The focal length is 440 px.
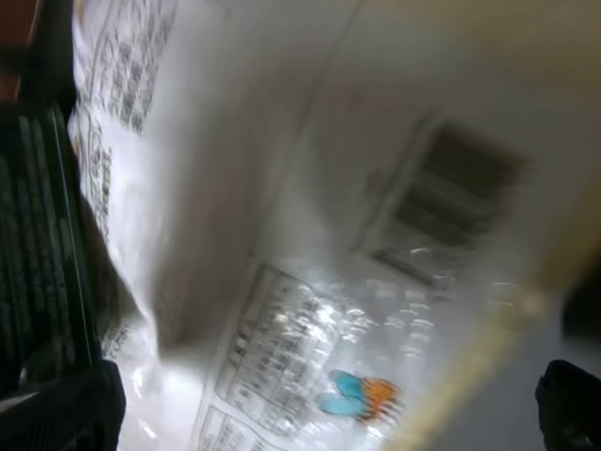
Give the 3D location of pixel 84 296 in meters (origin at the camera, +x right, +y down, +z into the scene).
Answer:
(-0.049, 0.016, 0.103)

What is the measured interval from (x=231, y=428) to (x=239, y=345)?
0.090 ft

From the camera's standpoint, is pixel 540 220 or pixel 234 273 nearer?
pixel 540 220

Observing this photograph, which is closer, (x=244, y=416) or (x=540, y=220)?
(x=540, y=220)

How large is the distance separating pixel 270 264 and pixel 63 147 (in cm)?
5.7

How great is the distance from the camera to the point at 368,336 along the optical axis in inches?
3.22

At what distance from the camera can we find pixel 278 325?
0.089 metres

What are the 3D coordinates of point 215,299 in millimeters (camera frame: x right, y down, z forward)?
(-18, 16, 95)

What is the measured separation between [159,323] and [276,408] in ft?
0.108

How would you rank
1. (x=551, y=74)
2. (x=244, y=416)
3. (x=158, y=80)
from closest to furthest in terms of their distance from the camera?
(x=551, y=74) → (x=158, y=80) → (x=244, y=416)

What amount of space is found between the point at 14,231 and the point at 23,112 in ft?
0.088

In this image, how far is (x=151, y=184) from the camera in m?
0.091

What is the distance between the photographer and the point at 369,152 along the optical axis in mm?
72

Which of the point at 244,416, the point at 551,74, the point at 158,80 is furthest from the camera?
the point at 244,416

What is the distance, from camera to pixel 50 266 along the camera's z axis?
10.0 centimetres

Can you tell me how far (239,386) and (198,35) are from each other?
0.073 metres

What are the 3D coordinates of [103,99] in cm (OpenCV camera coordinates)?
(-3.8, -2.5, 8.9)

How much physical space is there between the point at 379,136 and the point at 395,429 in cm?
6.0

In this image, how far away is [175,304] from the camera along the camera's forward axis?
0.100 m

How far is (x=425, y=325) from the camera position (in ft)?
0.254

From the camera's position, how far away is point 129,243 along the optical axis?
0.324ft

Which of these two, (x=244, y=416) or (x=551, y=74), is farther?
(x=244, y=416)

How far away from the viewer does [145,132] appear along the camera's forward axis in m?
0.087
